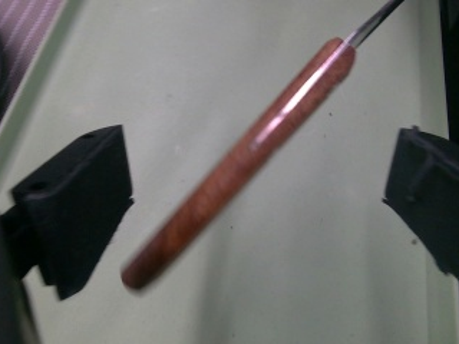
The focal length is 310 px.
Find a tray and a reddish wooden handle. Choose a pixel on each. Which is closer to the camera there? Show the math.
Tray: at (309, 268), depth ≈ 17.1 cm
Reddish wooden handle: at (326, 70), depth ≈ 10.1 cm
Compare the depths: 10.1 < 17.1
Answer: reddish wooden handle
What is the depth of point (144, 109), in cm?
20.4
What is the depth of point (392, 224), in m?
0.18
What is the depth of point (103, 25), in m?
0.23
